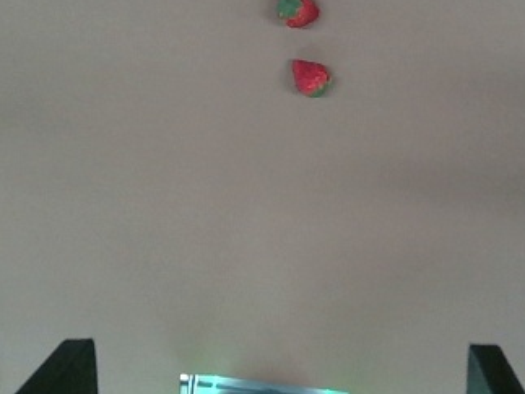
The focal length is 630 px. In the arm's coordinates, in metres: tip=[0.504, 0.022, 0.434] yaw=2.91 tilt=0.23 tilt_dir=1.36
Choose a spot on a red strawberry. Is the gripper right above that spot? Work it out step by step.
Red strawberry: at (298, 8)
Spot straight below the gripper: (309, 27)
Error right in the picture ≈ -0.010 m
Error up in the picture ≈ 0.020 m
Picture right, in the arm's axes = (cos(yaw), sin(yaw)) = (cos(2.91), sin(2.91)) = (-0.973, 0.230)
Picture up, in the arm's axes = (-sin(yaw), cos(yaw)) = (-0.230, -0.973)
Move = error right * picture right + error up * picture up = -0.010 * (-0.973, 0.230) + 0.020 * (-0.230, -0.973) = (0.005, -0.022) m
New position = tip + move = (0.504, 0.022) + (0.005, -0.022) = (0.509, 0.000) m
Distance to move = sqrt(0.005^2 + (-0.022)^2) = 0.023 m
Lined up (within 0.02 m)? 0.023 >= 0.02, so no
